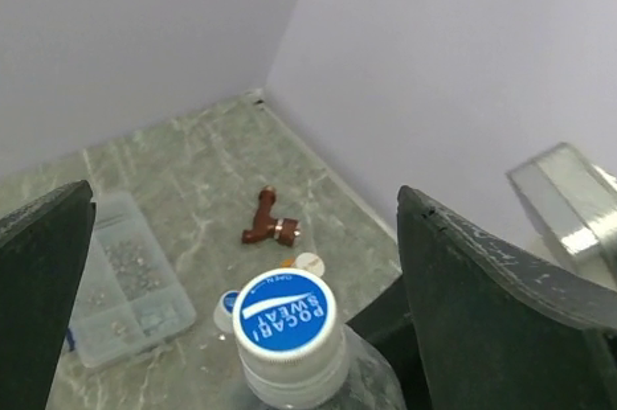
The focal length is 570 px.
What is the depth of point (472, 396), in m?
0.09
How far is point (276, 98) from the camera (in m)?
1.07
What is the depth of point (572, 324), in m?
0.06
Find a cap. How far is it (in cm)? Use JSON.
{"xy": [287, 318], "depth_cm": 15.5}
